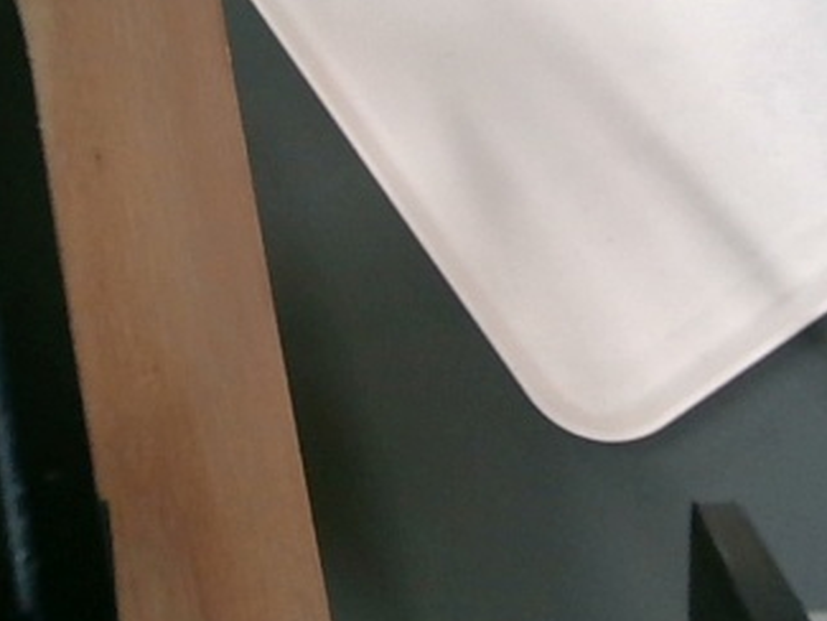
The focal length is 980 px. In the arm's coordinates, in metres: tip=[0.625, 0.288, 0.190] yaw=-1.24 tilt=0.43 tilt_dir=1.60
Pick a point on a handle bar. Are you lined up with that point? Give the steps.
Handle bar: pixel (8, 337)
Going straight down, the gripper lands at: (662, 326)
Error right in the picture ≈ -0.021 m
Error up in the picture ≈ 0.036 m
Picture right, in the arm's axes = (cos(yaw), sin(yaw)) = (cos(-1.24), sin(-1.24)) = (0.325, -0.946)
Picture up, in the arm's axes = (-sin(yaw), cos(yaw)) = (0.946, 0.325)
Move = error right × picture right + error up × picture up = -0.021 × (0.325, -0.946) + 0.036 × (0.946, 0.325) = (0.027, 0.032) m
Goal = tip + move = (0.625, 0.288) + (0.027, 0.032) = (0.652, 0.320) m
Distance to move = √(0.027² + 0.032²) = 0.042 m
Lined up (within 0.02 m)? 0.042 ≥ 0.02, so no
